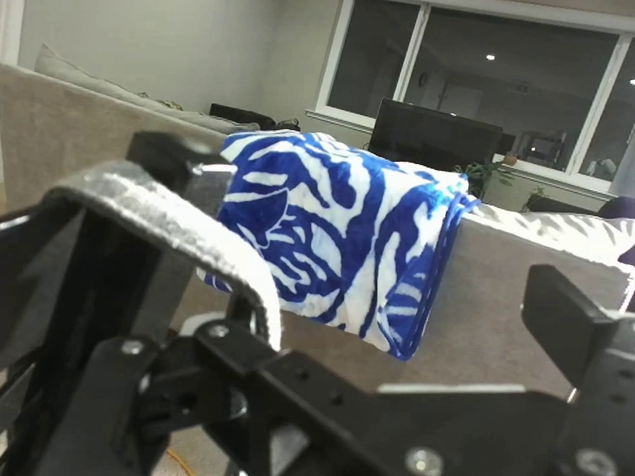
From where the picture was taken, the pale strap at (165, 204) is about 14cm away.
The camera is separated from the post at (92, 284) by 15cm.
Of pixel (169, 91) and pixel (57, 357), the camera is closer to pixel (57, 357).
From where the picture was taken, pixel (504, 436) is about 9cm away.
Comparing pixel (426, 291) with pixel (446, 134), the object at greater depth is pixel (446, 134).
